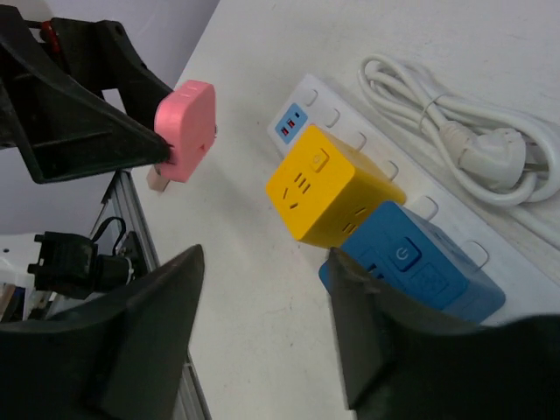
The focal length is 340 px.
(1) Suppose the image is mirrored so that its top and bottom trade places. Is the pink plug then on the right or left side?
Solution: Left
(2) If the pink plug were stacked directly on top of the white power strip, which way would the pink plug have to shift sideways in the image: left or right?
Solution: Right
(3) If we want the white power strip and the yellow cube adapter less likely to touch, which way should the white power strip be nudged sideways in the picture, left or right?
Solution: Right
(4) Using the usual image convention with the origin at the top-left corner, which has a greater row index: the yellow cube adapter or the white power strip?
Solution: The white power strip
